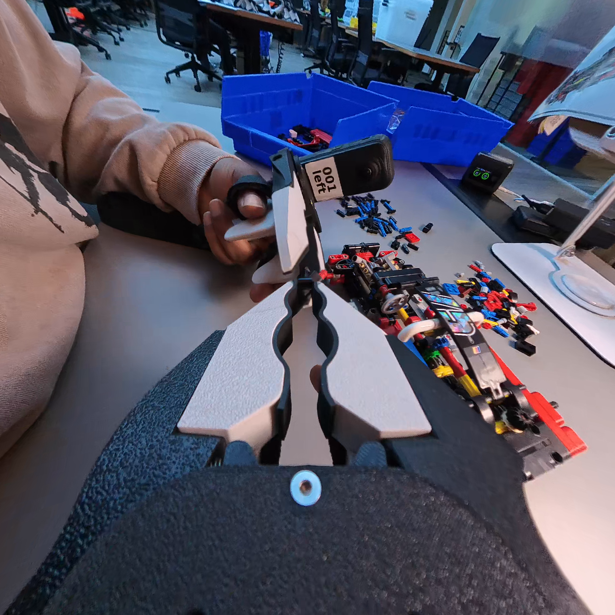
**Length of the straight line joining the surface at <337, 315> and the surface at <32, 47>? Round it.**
0.34 m

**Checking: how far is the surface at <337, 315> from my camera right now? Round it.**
0.10 m

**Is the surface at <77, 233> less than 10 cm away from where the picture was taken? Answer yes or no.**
no

